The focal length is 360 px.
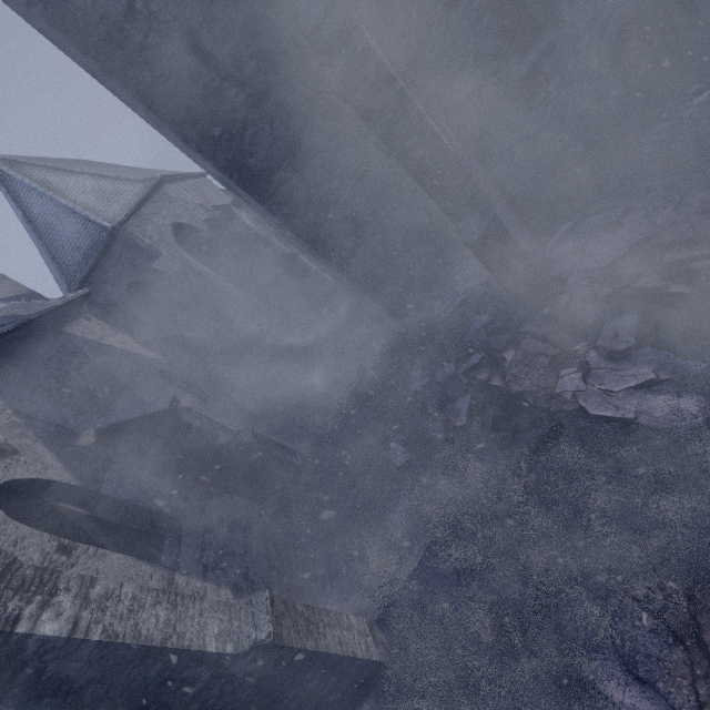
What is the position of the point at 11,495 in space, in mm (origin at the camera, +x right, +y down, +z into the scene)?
(-5191, 2122, 5367)

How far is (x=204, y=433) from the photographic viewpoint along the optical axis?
750cm

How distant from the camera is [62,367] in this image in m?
8.66

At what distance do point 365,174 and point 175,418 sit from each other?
6.62 meters

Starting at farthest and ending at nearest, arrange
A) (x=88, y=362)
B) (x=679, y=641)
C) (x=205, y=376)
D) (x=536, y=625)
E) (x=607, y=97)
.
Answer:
(x=205, y=376), (x=88, y=362), (x=607, y=97), (x=536, y=625), (x=679, y=641)

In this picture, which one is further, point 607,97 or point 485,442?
point 607,97

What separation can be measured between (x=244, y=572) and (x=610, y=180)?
1039 centimetres

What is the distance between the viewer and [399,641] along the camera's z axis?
4824 mm

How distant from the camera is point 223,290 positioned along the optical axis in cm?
1248

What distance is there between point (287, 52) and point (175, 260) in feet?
25.9

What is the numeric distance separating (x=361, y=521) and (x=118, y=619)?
160 inches

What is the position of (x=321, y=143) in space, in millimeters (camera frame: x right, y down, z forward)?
(-712, -4449, 7473)

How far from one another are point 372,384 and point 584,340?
4765 mm

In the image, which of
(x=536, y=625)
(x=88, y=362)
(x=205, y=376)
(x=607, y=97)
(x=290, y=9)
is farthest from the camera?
(x=205, y=376)

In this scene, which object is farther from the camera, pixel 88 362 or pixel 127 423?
pixel 88 362

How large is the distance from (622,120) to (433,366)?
5936 mm

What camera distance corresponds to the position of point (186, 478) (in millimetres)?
7695

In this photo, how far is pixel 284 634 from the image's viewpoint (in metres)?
4.34

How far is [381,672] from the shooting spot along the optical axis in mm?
4852

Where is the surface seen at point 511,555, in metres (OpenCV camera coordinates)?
(1.97, 2.51, 4.45)

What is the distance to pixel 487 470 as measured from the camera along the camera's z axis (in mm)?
5207

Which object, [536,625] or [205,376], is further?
[205,376]

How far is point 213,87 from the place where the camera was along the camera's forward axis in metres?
6.64
